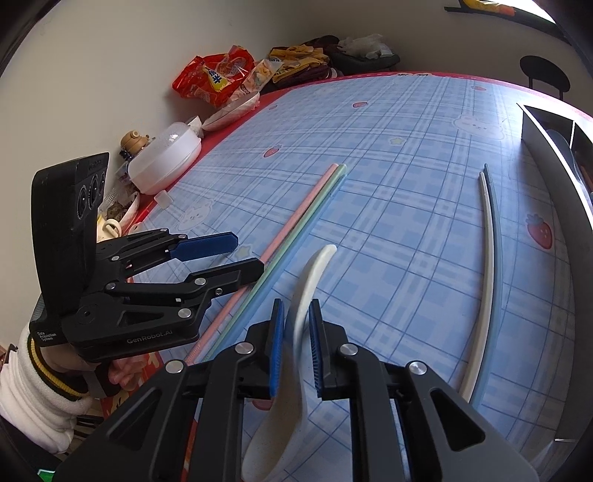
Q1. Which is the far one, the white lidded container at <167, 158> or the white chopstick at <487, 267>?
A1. the white lidded container

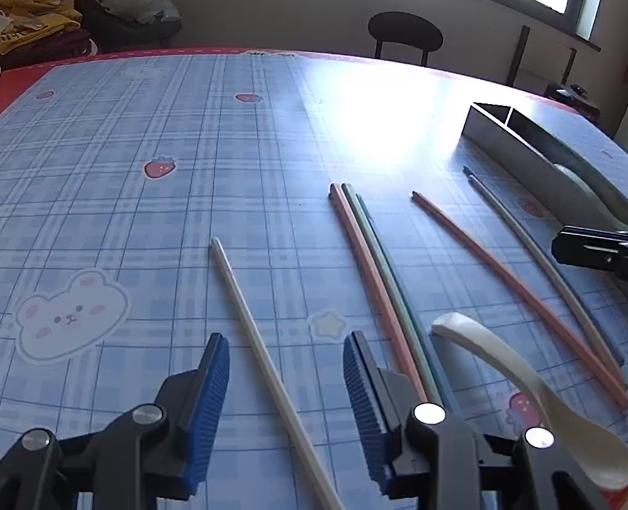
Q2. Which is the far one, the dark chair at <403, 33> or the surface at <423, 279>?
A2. the dark chair at <403, 33>

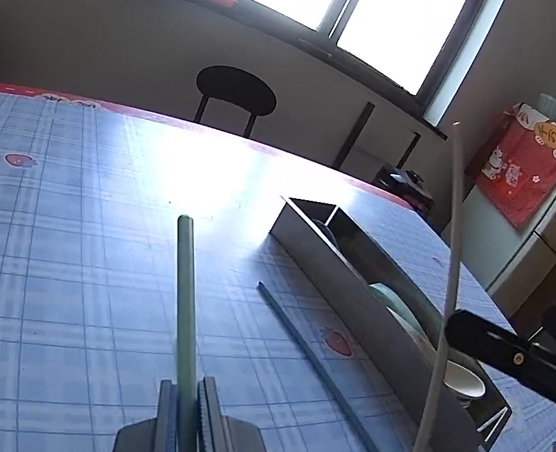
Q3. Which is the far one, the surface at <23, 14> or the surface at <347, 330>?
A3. the surface at <23, 14>

